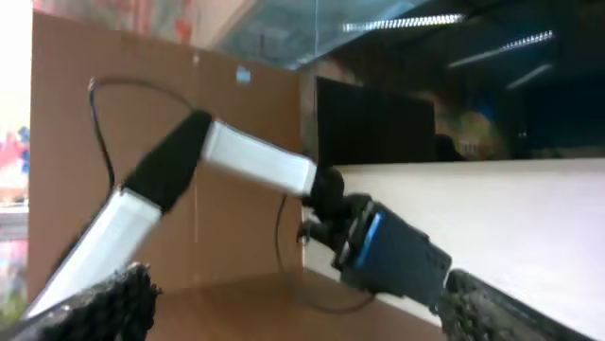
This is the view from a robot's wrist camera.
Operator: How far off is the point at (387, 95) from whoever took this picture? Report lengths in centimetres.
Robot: 130.6 centimetres
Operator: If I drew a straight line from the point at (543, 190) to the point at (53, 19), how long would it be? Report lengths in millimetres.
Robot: 1185 millimetres
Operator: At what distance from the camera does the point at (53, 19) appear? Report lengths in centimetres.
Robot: 78.4 centimetres
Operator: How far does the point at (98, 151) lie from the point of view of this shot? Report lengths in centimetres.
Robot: 82.8 centimetres
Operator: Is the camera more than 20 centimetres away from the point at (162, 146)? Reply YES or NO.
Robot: YES
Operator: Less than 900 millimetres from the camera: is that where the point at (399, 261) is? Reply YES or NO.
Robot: YES
